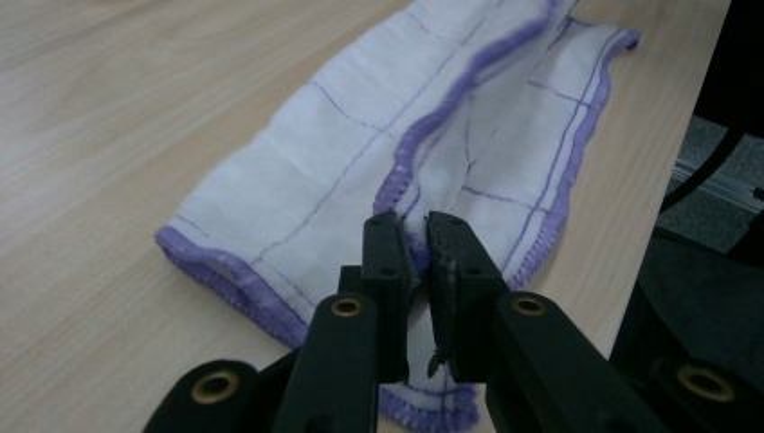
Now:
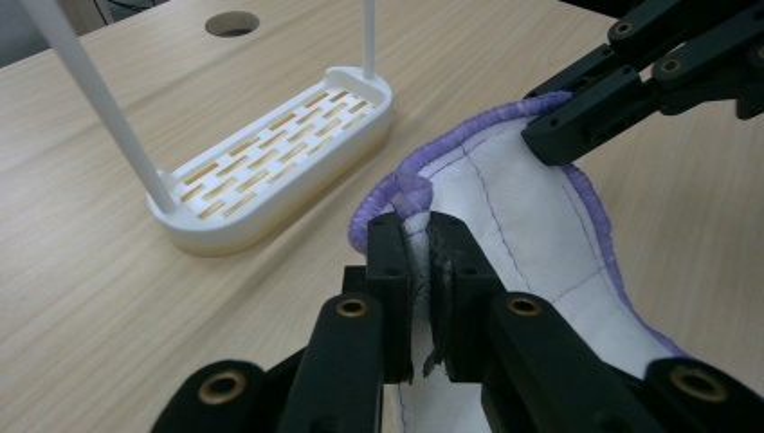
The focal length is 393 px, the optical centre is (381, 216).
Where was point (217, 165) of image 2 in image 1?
out of view
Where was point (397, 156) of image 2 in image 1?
out of view
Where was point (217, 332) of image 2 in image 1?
[95, 34]
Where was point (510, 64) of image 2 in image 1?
out of view
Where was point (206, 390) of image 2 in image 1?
on the gripper
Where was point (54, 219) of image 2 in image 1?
out of view
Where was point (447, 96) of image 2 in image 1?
out of view
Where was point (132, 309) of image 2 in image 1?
[21, 17]
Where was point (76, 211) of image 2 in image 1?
out of view
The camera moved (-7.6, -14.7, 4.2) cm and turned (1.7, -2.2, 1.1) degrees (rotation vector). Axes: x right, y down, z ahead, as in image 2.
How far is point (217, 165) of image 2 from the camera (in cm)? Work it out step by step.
Match in image 1: out of view, so can't triangulate
Estimated depth ≈ 23.2 cm
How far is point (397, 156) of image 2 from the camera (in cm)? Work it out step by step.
Match in image 1: out of view, so can't triangulate
Estimated depth ≈ 25.9 cm
